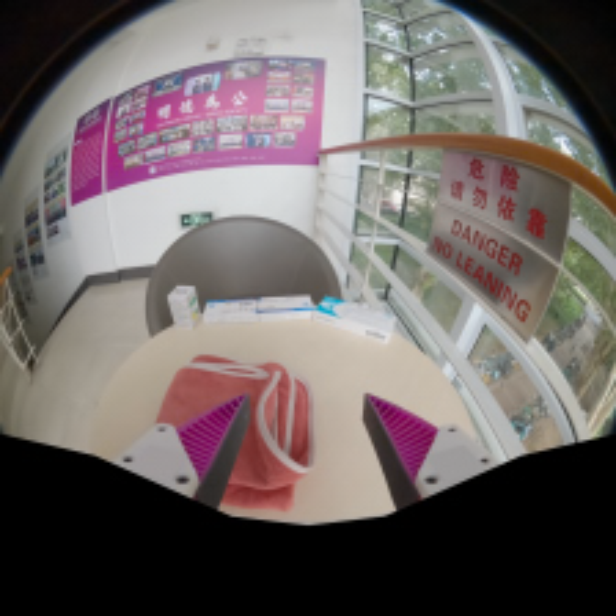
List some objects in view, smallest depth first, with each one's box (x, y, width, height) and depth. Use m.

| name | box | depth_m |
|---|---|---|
| red towel | [157, 355, 157, 157] | 0.175 |
| small white box | [168, 286, 33, 41] | 0.398 |
| small white box | [314, 297, 82, 47] | 0.458 |
| small white box | [204, 297, 54, 25] | 0.464 |
| small white box | [256, 294, 58, 28] | 0.485 |
| gray chair | [146, 217, 195, 119] | 1.016 |
| green exit sign | [179, 212, 35, 16] | 2.016 |

